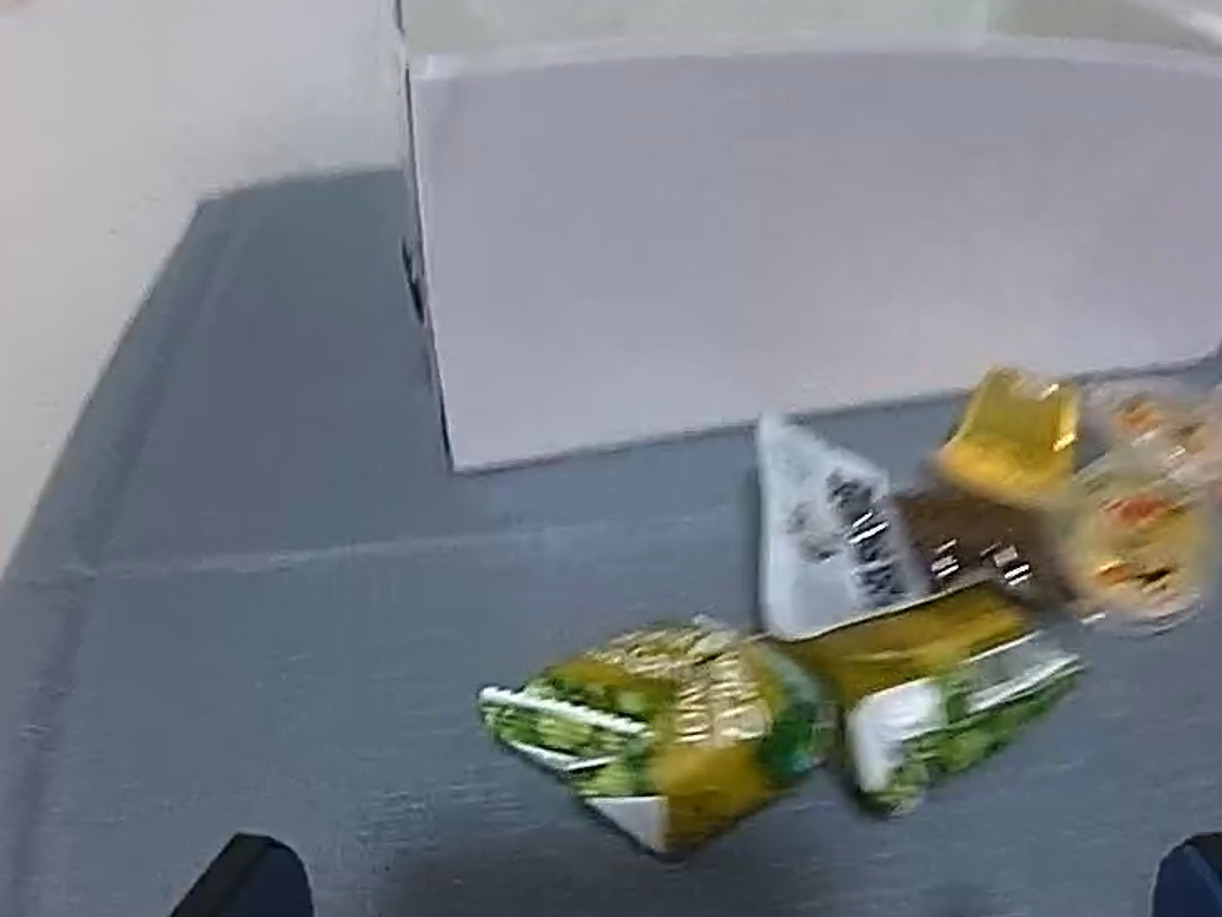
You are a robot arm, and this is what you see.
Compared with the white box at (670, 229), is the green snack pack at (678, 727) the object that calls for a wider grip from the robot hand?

no

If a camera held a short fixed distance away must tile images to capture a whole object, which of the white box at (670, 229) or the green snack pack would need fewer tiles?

the green snack pack

